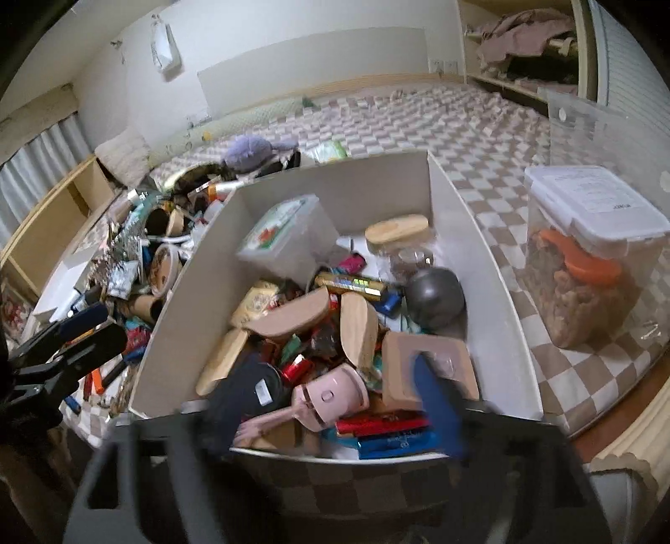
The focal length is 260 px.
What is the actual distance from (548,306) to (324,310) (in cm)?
23.0

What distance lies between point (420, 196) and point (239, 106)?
1232 mm

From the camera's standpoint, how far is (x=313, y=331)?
0.228 m

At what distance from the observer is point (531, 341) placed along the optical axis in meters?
0.208

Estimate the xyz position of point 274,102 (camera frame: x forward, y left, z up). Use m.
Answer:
(0.972, 0.299, 0.880)

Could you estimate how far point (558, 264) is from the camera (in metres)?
0.175

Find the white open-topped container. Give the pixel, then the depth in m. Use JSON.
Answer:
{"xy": [482, 251], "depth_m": 0.157}

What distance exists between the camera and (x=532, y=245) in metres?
0.216

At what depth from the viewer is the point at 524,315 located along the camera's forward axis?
0.749 ft

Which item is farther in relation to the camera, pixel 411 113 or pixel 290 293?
pixel 411 113

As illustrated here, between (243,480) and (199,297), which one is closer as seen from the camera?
(243,480)

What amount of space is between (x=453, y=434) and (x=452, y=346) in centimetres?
13.7

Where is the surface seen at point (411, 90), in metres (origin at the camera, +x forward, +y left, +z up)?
(0.910, -0.345, 0.923)

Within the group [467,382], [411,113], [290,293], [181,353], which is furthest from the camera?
[411,113]

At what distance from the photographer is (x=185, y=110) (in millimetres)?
947

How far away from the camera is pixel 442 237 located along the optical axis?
28.5 centimetres

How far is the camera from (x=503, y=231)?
310 mm

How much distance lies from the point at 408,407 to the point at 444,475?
0.083m
